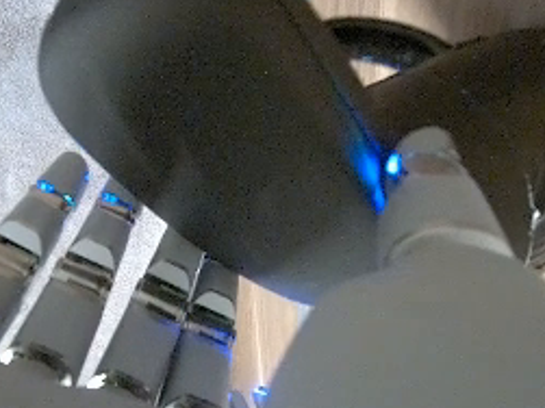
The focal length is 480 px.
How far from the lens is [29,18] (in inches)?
16.97

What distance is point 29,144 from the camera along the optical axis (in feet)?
1.539

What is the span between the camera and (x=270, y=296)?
21.76 inches

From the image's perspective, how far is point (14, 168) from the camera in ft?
1.537
